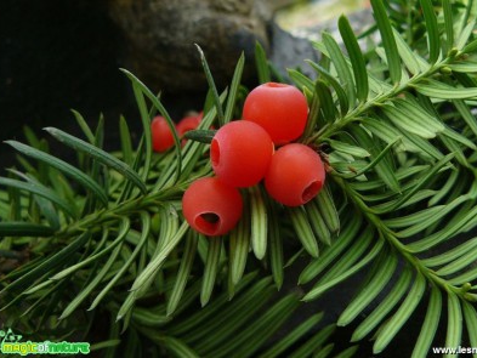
the cluster of red berries max extent (meters): 0.024
straight-line distance the bright red fruit at pixel (240, 153) to the cluster of red berries at pixel (256, 160) (meters): 0.003
the cluster of red berries observed depth (meters): 0.132
